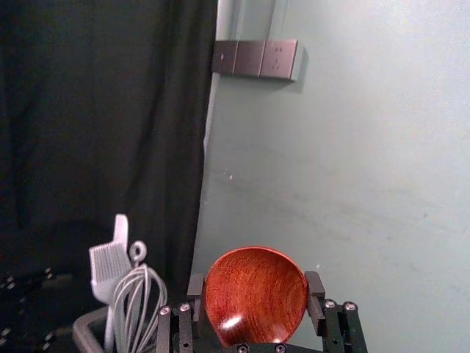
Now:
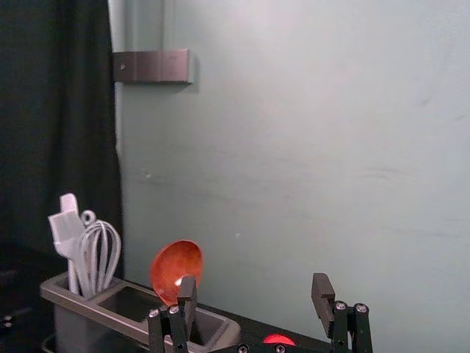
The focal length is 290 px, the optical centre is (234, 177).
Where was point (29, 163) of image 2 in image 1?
[119, 148]
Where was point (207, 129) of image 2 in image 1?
[304, 136]
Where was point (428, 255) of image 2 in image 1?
out of view
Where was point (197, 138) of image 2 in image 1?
[290, 146]
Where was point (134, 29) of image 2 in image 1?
[240, 16]
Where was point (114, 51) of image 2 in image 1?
[216, 39]
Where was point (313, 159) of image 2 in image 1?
[442, 198]
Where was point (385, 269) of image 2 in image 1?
out of view
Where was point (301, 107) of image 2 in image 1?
[439, 126]
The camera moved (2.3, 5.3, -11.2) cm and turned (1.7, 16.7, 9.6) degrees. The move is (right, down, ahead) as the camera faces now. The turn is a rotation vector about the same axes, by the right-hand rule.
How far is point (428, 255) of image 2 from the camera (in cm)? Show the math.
In image 1: out of view, so can't triangulate
Depth by eye ≈ 69.3 cm
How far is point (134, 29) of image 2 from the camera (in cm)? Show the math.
In image 1: (240, 16)
Lens distortion: small
With the camera's turn undone = (240, 16) rotated by (-1.7, -16.7, -9.6) degrees = (127, 28)
Parallax in x = 127 - 134 = -7 px, too small to triangulate
Depth by eye ≈ 87.9 cm
